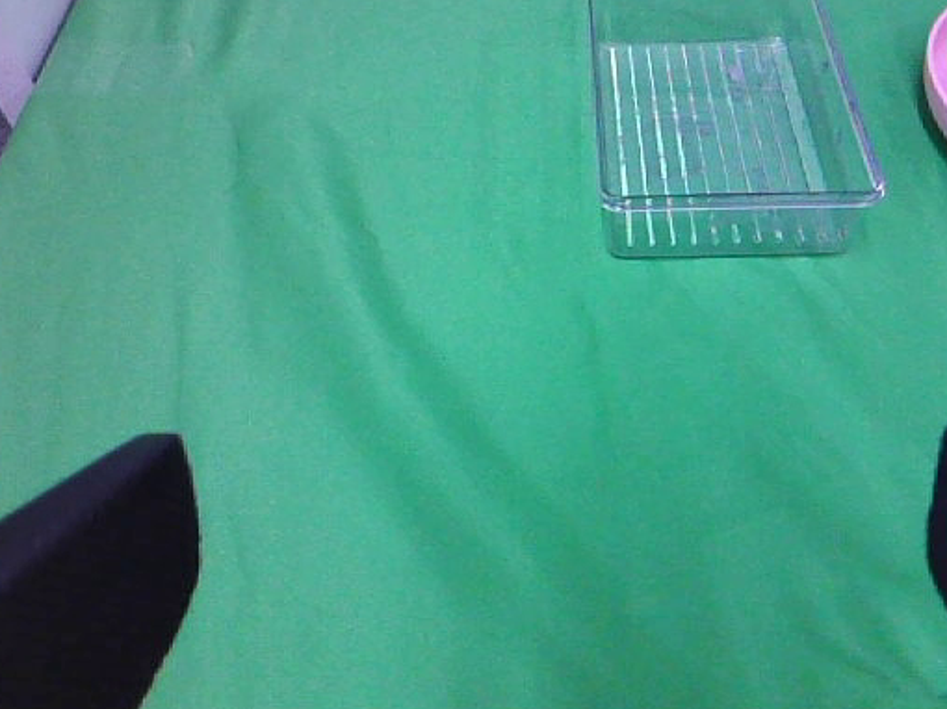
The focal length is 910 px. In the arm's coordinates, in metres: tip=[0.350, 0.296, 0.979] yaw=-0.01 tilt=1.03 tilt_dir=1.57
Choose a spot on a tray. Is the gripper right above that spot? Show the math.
Tray: at (725, 106)
Going straight down, the gripper lands: below the picture
Gap right in the picture ≈ 0.098 m
Gap up in the picture ≈ 0.349 m
Picture right, in the arm's axes = (cos(yaw), sin(yaw)) = (cos(-0.01), sin(-0.01)) = (1.000, -0.010)
Picture up, in the arm's axes = (-sin(yaw), cos(yaw)) = (0.010, 1.000)
Move = gap right * picture right + gap up * picture up = 0.098 * (1.000, -0.010) + 0.349 * (0.010, 1.000) = (0.101, 0.348) m
Goal = tip + move = (0.350, 0.296) + (0.101, 0.348) = (0.451, 0.644) m
Length of the move = sqrt(0.101^2 + 0.348^2) = 0.362 m
Lined up (within 0.02 m)? 0.362 >= 0.02, so no
